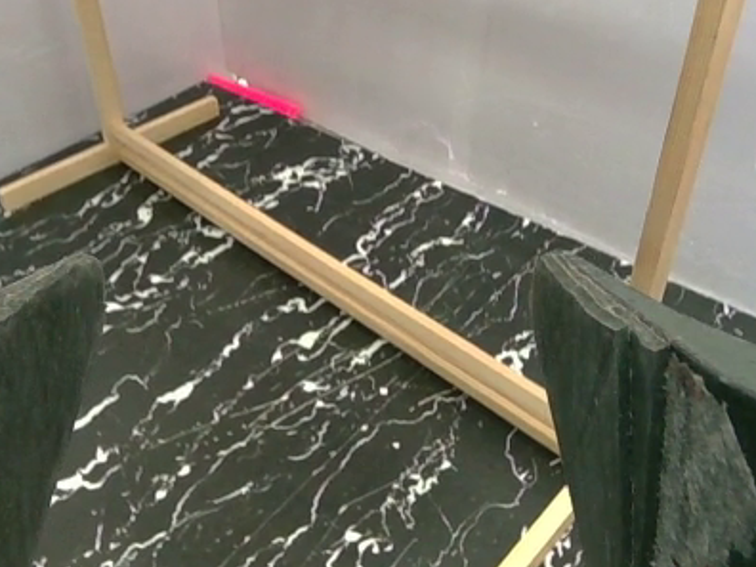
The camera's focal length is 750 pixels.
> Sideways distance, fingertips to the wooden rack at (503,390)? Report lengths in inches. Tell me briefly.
Roughly 4.4 in right for the wooden rack at (503,390).
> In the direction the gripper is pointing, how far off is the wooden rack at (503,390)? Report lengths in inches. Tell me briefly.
The wooden rack at (503,390) is 5.5 in ahead.
